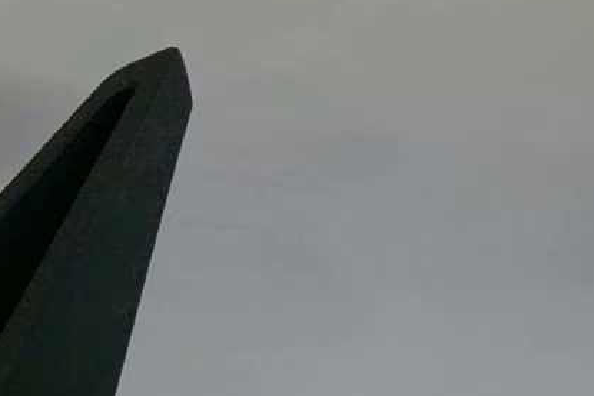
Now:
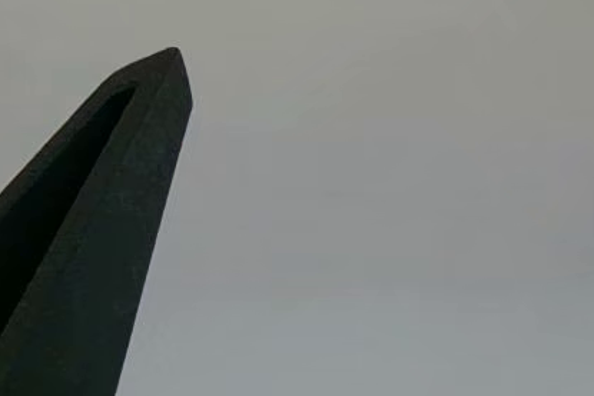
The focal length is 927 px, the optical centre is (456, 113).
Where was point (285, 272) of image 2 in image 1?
[283, 272]
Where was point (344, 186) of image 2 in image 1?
[343, 185]
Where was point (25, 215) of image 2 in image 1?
on the gripper
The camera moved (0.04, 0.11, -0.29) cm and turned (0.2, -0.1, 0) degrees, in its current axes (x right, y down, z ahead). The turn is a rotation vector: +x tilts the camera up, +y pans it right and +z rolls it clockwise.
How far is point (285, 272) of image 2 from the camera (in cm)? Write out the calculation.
In image 1: (283, 272)
Lens distortion: small
Corrected for the turn = (283, 272) rotated by (-0.2, 0.1, 0) degrees = (285, 275)
Disparity in y = 275 - 272 = 3 px, too small to triangulate
Depth ≈ 34.2 cm
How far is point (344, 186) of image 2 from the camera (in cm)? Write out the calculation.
In image 1: (343, 185)
Lens distortion: small
Corrected for the turn = (343, 185) rotated by (-0.2, 0.1, 0) degrees = (345, 188)
Disparity in y = 188 - 186 = 2 px, too small to triangulate
Depth ≈ 37.8 cm
